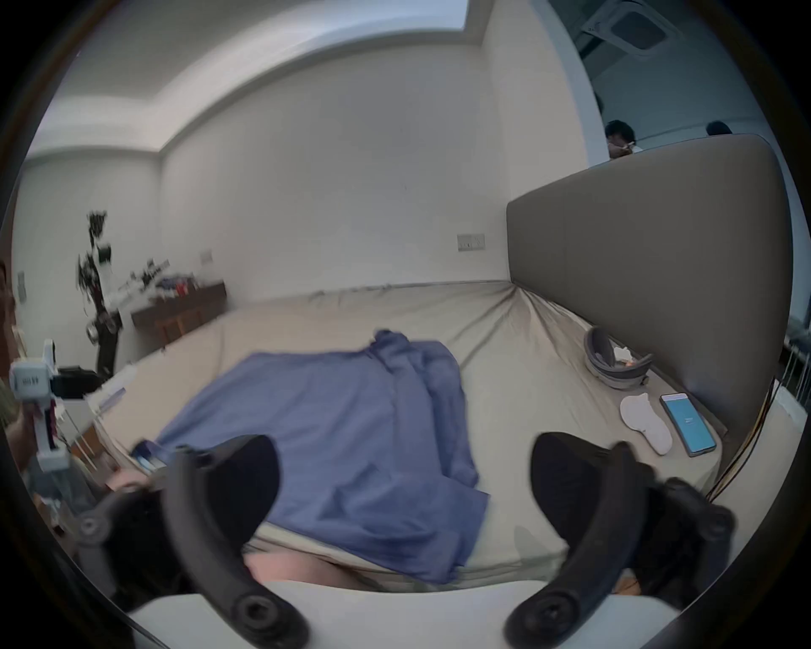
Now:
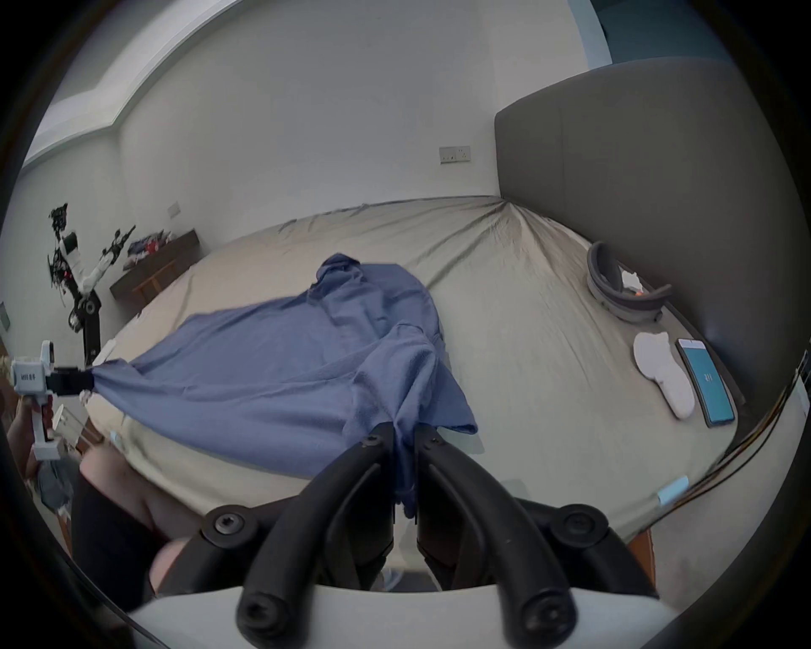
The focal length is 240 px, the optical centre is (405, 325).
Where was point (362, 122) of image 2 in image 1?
[390, 207]
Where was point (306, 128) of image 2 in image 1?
[340, 207]
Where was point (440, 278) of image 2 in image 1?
[467, 362]
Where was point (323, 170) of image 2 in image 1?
[352, 249]
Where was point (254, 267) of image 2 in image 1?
[290, 334]
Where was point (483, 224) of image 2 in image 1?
[497, 311]
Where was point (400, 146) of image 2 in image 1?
[423, 233]
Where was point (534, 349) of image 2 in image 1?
[542, 416]
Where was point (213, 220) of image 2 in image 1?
[243, 278]
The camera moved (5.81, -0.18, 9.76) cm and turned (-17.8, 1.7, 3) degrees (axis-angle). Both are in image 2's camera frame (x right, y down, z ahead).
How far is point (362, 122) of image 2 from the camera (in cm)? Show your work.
In image 1: (390, 207)
Lens distortion: too large to triangulate
Estimated depth: about 99.8 cm
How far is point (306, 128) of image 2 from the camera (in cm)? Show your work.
In image 1: (340, 207)
Lens distortion: too large to triangulate
Estimated depth: about 99.8 cm
